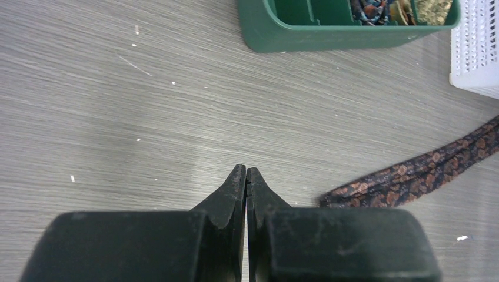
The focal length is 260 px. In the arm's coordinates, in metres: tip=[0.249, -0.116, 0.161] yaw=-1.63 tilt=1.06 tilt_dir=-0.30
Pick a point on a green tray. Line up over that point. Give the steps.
Green tray: at (285, 24)
Going straight down, the gripper lands at: (196, 174)
Error right in the image ≈ 0.061 m
Error up in the image ≈ 0.141 m
Image right, in the arm's axes = (cos(yaw), sin(yaw)) = (cos(-1.63), sin(-1.63)) = (-0.059, -0.998)
Image up, in the arm's axes = (-sin(yaw), cos(yaw)) = (0.998, -0.059)
Move = error right × image right + error up × image up = 0.061 × (-0.059, -0.998) + 0.141 × (0.998, -0.059) = (0.137, -0.069) m
Goal = tip + move = (0.249, -0.116) + (0.137, -0.069) = (0.386, -0.185) m
Length of the move = √(0.137² + (-0.069)²) = 0.153 m
Lined up before moving (within 0.02 m)? 0.153 ≥ 0.02, so no
